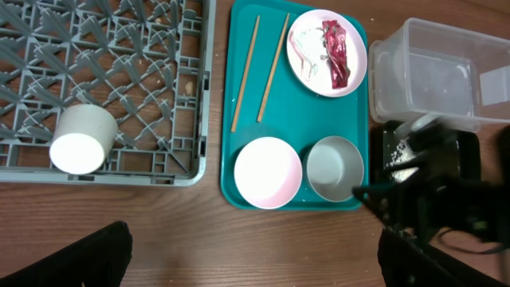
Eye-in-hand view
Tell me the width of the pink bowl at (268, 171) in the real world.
11.8 cm
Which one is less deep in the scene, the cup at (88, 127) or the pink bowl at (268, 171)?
the cup
